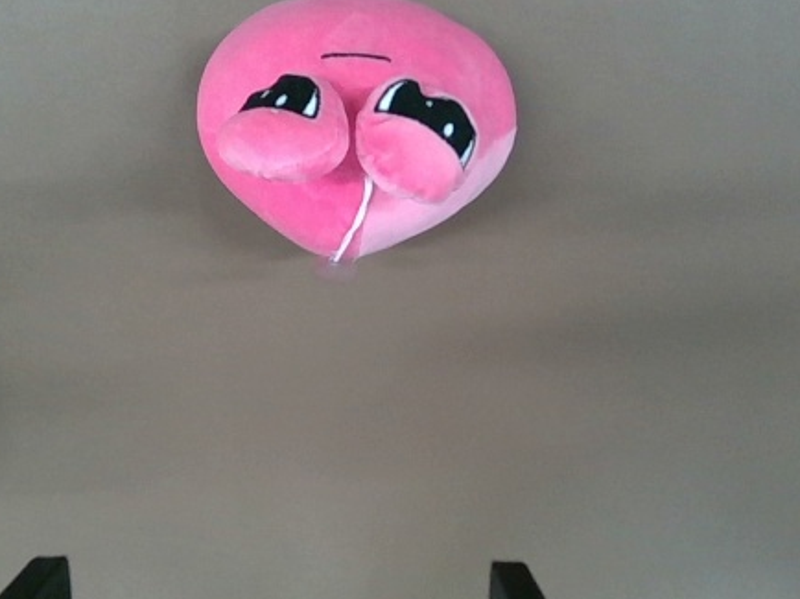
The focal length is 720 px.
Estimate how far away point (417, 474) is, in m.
0.584
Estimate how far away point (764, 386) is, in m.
0.551
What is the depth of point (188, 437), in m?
0.577
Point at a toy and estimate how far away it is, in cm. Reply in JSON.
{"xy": [356, 113], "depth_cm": 33.8}
